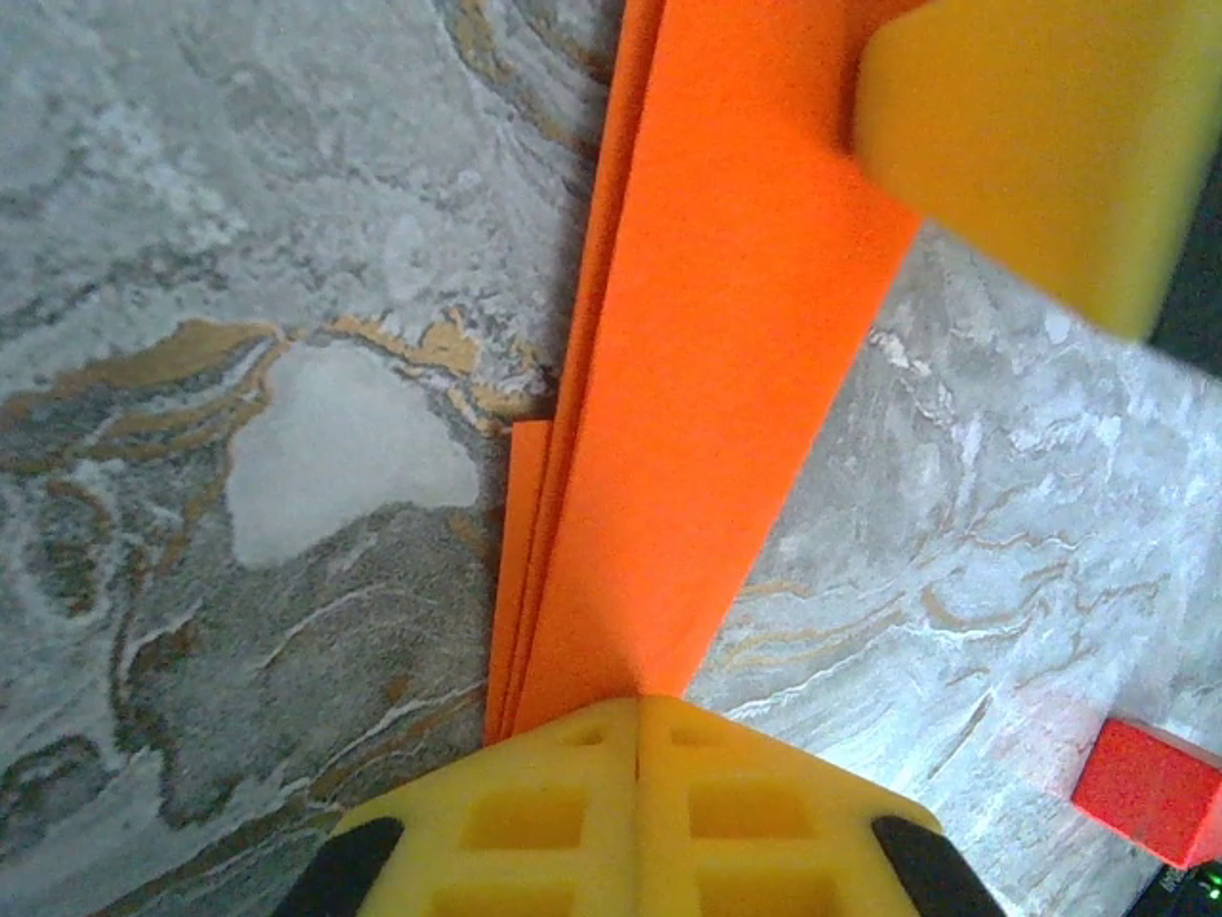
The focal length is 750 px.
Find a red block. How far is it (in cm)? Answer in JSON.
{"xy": [1148, 784], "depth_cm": 21.2}
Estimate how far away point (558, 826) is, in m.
0.071
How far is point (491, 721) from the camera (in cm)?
7.9
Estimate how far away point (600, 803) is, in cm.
6.5
